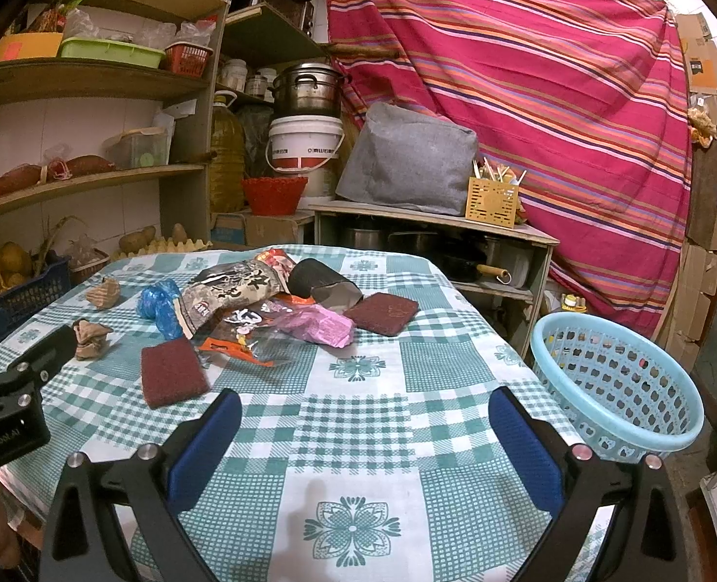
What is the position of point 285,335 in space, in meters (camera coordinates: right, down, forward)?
(-0.076, 0.045, 0.303)

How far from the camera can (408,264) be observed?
0.55 metres

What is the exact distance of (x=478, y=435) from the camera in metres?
0.18

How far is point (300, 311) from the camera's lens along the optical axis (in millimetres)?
280

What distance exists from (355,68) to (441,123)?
1.975 feet

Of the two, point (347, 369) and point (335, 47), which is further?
point (335, 47)

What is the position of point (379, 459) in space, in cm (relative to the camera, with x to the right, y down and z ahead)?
(1.2, 10.3, 16.3)

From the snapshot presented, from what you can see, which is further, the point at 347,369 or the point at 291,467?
the point at 347,369

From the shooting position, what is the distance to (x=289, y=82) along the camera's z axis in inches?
36.06

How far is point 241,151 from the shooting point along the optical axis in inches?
40.54

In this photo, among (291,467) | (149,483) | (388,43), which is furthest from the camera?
(388,43)

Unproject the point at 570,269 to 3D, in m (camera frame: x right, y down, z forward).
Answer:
(0.919, -0.102, 1.068)

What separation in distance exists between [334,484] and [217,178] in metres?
1.08

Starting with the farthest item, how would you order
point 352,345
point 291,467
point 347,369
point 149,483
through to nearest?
point 352,345, point 347,369, point 291,467, point 149,483

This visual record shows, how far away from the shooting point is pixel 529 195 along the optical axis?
1.00m

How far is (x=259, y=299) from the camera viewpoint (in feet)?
0.92

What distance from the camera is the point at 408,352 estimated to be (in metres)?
0.28

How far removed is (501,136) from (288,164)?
827 mm

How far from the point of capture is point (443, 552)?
0.10 m

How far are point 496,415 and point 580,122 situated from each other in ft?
4.48

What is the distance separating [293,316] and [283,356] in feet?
0.13

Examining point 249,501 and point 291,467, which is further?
point 291,467

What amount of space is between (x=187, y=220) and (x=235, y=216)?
7.93 inches
